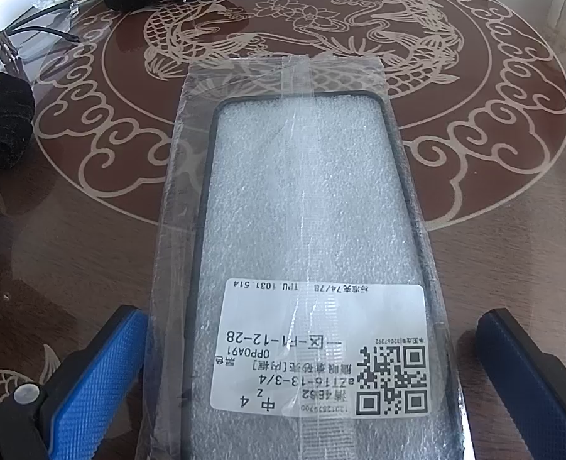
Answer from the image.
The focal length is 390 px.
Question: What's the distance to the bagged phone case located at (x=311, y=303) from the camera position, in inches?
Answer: Approximately 4.3 in.

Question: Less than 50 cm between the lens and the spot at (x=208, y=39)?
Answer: Yep.

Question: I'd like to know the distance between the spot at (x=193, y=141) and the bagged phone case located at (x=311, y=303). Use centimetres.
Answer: Approximately 9.4 cm.

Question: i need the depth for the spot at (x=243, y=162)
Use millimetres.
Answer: Approximately 143 mm.

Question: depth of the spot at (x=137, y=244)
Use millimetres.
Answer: Approximately 139 mm.

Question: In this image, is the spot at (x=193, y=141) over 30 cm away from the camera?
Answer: Nope.

